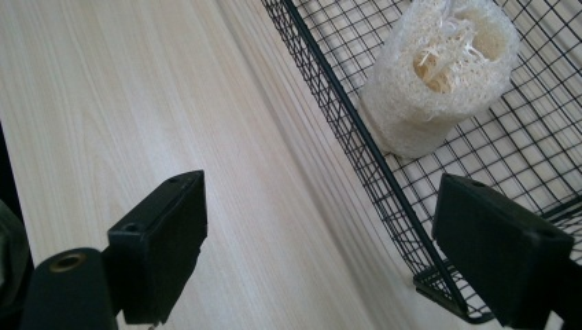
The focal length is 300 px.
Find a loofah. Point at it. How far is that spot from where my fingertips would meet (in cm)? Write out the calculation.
Where the fingertips would meet: pixel (314, 182), depth ≈ 11.2 cm
Loofah: pixel (445, 62), depth ≈ 13.9 cm
Forward = object depth - fingertip depth = 13.9 - 11.2 = 2.7 cm
Right of the fingertips ≈ 6.4 cm
Down from the fingertips ≈ -5.4 cm
Total distance = √(forward² + right² + down²) = √(2.7² + 6.4² + (-5.4)²) = 8.8 cm
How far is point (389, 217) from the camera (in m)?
0.202
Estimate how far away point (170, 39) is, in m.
0.254
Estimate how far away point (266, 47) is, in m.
0.243
